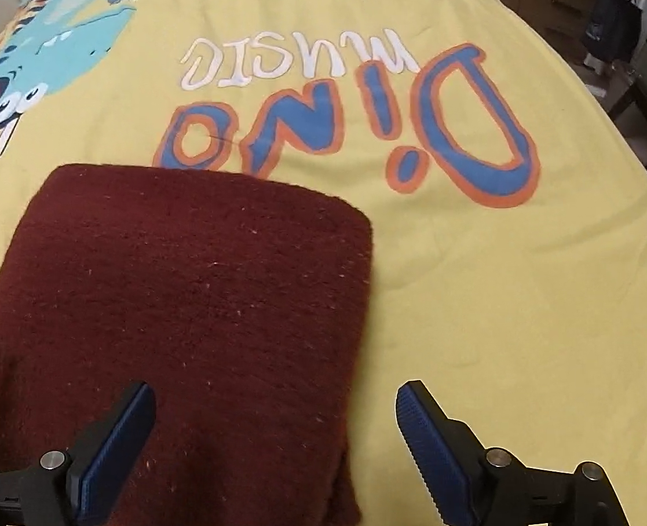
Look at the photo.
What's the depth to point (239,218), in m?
Approximately 0.198 m
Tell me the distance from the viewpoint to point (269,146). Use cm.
Approximately 28.7 cm
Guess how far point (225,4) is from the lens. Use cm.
Approximately 43.5 cm
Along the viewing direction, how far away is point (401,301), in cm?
Approximately 23.3 cm
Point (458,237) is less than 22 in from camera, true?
Yes
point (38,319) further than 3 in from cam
Yes
